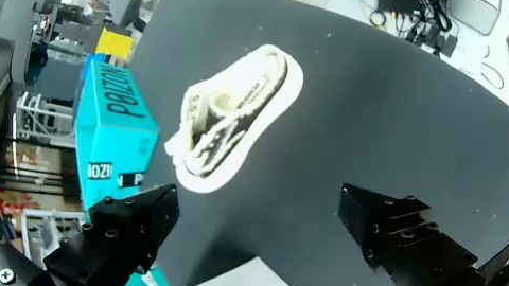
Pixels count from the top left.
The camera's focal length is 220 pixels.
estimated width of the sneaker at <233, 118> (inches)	4
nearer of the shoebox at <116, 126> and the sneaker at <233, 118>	sneaker
